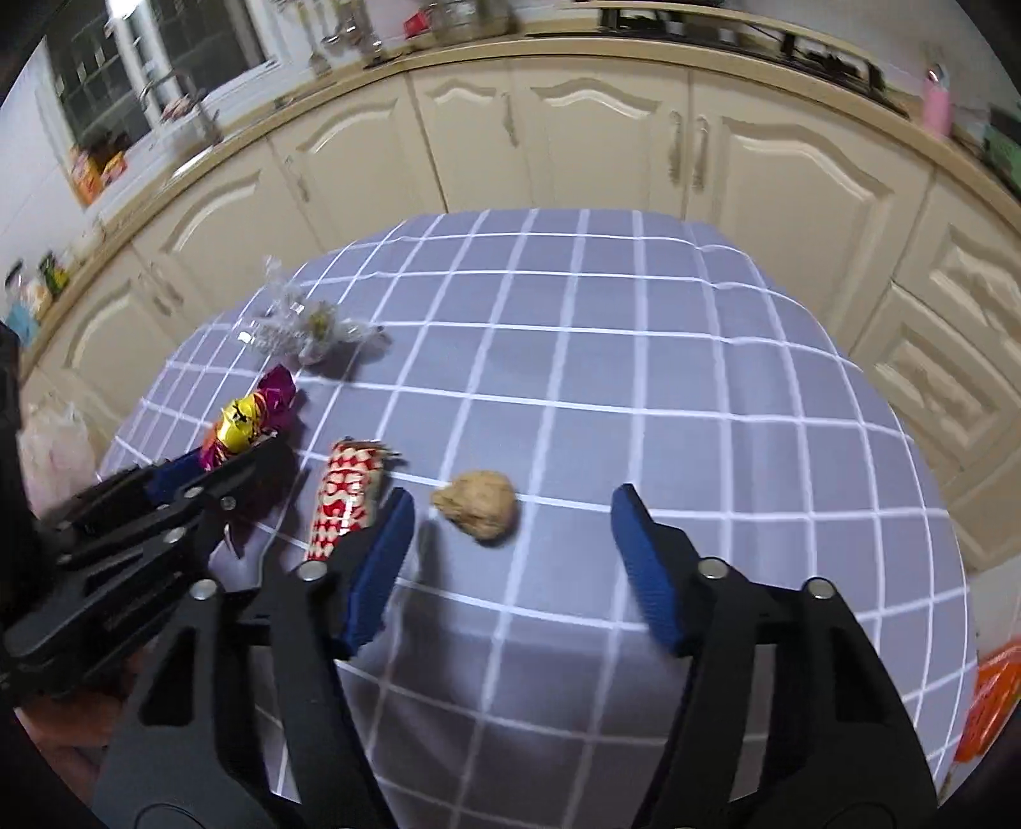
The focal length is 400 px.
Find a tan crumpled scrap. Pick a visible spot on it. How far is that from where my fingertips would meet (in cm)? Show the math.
Where the fingertips would meet: pixel (516, 503), depth ≈ 12.9 cm
Tan crumpled scrap: pixel (478, 508), depth ≈ 11.5 cm
Ahead = object depth - fingertip depth = 11.5 - 12.9 = -1.4 cm
Right of the fingertips ≈ -1.1 cm
Down from the fingertips ≈ -0.2 cm
Straight-line distance = √(ahead² + right² + down²) = √((-1.4)² + (-1.1)² + (-0.2)²) = 1.8 cm
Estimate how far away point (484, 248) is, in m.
0.22
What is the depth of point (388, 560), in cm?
8.8
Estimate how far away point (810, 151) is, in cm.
36.3
